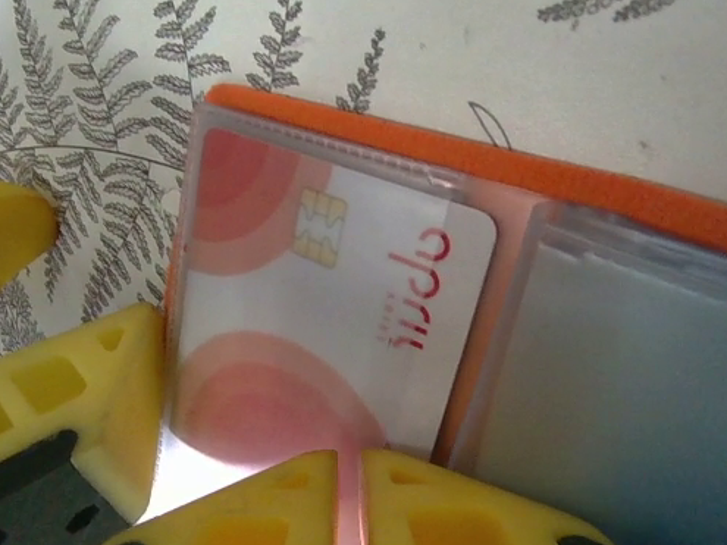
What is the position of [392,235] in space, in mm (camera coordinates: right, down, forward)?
(4, -5, 85)

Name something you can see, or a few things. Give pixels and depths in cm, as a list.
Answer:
- grey panel (632, 391): 7.3 cm

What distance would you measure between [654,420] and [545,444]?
1.4cm

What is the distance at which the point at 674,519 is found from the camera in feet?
0.240

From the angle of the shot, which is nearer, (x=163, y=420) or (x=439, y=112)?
(x=439, y=112)

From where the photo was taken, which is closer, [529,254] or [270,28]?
[529,254]

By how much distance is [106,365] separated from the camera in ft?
0.336

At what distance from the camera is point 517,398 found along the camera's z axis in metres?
0.081

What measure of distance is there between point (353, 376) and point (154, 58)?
7.7 centimetres

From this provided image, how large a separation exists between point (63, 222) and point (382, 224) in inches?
3.86

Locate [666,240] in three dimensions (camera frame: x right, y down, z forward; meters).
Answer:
(0.036, -0.004, 0.069)

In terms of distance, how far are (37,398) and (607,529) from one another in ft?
0.299

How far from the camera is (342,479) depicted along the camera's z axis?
99 millimetres

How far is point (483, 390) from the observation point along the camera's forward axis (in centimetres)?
8.3

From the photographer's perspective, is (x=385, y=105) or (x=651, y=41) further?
(x=385, y=105)

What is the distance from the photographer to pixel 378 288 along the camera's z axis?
0.088 meters

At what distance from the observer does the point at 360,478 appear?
93 mm

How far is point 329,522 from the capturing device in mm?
69
